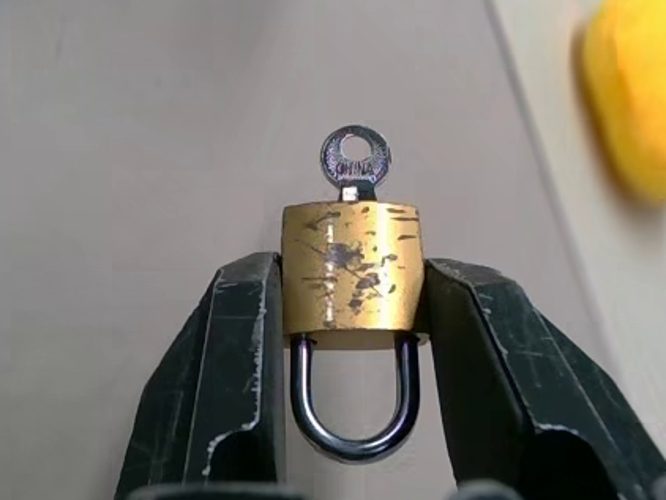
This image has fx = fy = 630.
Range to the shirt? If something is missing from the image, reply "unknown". unknown
